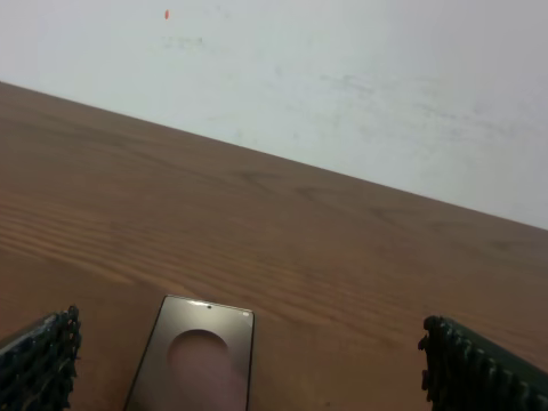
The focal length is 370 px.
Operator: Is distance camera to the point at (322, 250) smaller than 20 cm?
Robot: no
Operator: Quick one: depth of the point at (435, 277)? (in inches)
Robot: Depth: 17.4 in.
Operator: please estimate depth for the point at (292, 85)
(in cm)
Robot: Looks like 55.8 cm.
